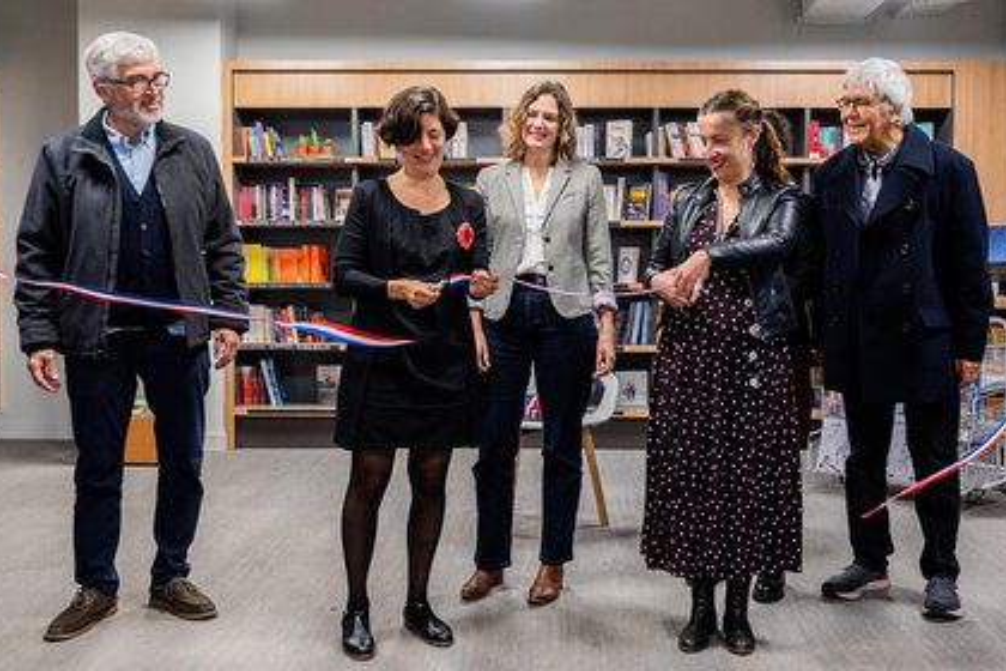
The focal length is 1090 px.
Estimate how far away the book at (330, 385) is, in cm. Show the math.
Edge pixels: (329, 364), (326, 405)
Actual size ≈ 25.5 cm
Size in pixels = √((329 − 326)² + (405 − 364)²) = 41 px
Distance from the camera = focal length × actual size ÷ size in pixels = 1090 × 25.5 ÷ 41 = 677.9 cm
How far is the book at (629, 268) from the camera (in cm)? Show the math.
Edge pixels: (629, 246), (627, 286)
Actual size ≈ 25.3 cm
Size in pixels = √((629 − 627)² + (286 − 246)²) = 40 px
Distance from the camera = focal length × actual size ÷ size in pixels = 1090 × 25.3 ÷ 40 = 689.4 cm
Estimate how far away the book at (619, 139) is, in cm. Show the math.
Edge pixels: (619, 119), (619, 159)
Actual size ≈ 24.7 cm
Size in pixels = 159 − 119 = 40 px
Distance from the camera = focal length × actual size ÷ size in pixels = 1090 × 24.7 ÷ 40 = 673.1 cm
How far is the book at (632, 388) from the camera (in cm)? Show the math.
Edge pixels: (633, 370), (633, 406)
Actual size ≈ 22.7 cm
Size in pixels = 406 − 370 = 36 px
Distance from the camera = focal length × actual size ÷ size in pixels = 1090 × 22.7 ÷ 36 = 687.3 cm
